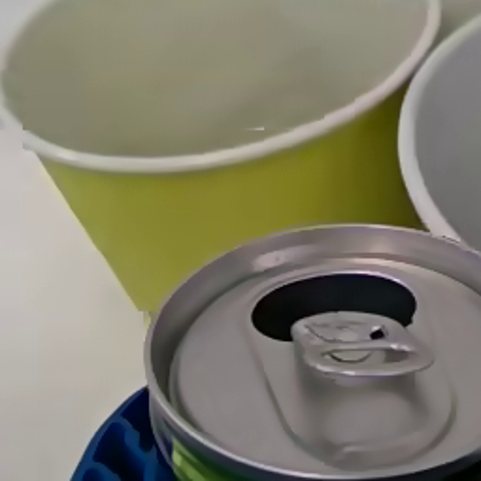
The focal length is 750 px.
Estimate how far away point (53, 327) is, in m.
0.508
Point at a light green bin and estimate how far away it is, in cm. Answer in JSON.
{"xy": [223, 95], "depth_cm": 46.1}
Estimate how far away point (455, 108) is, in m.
0.308
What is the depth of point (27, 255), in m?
0.566
